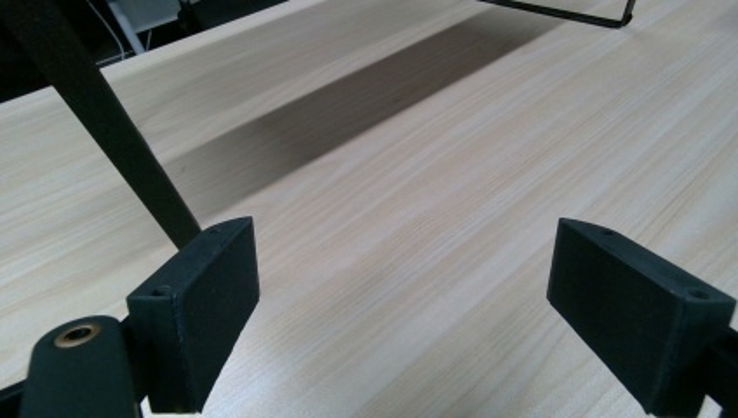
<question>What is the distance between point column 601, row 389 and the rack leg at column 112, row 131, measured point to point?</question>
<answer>~25.3 cm</answer>
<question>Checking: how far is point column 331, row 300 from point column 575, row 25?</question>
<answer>~50.0 cm</answer>
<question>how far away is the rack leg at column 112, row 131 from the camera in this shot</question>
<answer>~14.6 cm</answer>
